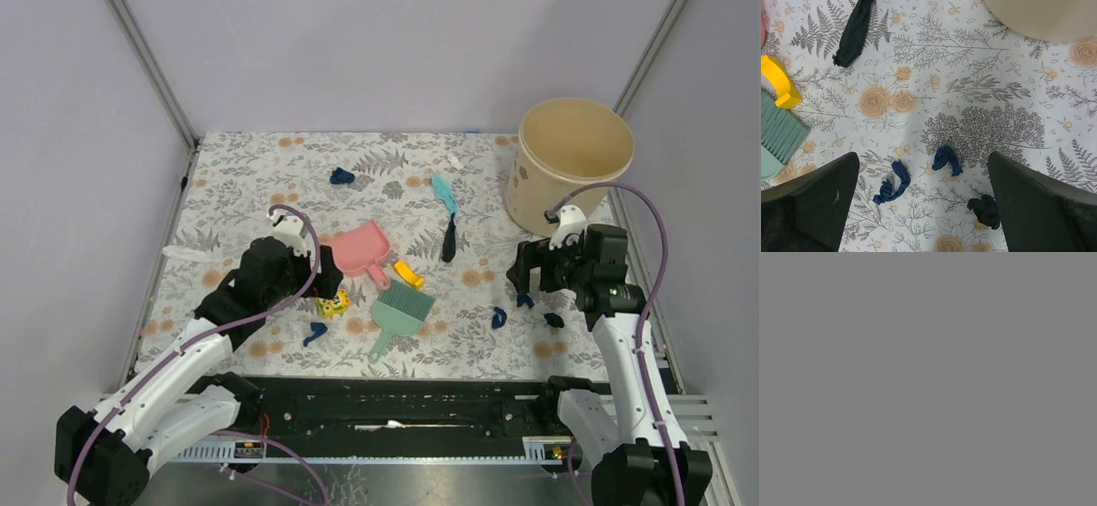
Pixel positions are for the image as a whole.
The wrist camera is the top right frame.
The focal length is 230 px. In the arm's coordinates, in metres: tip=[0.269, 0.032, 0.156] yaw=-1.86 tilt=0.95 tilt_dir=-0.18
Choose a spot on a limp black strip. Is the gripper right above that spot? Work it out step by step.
Limp black strip: at (853, 32)
Where the gripper would land: (941, 150)
Gap right in the picture ≈ -0.118 m
Gap up in the picture ≈ 0.162 m
Picture right, in the arm's axes = (cos(yaw), sin(yaw)) = (cos(-1.86), sin(-1.86)) = (-0.285, -0.958)
Picture up, in the arm's axes = (-sin(yaw), cos(yaw)) = (0.958, -0.285)
Move = gap right × picture right + gap up × picture up = -0.118 × (-0.285, -0.958) + 0.162 × (0.958, -0.285) = (0.189, 0.067) m
Target = tip + move = (0.269, 0.032) + (0.189, 0.067) = (0.458, 0.099) m
Length of the move = √(0.189² + 0.067²) = 0.201 m
Lined up (within 0.02 m)? 0.201 ≥ 0.02, so no
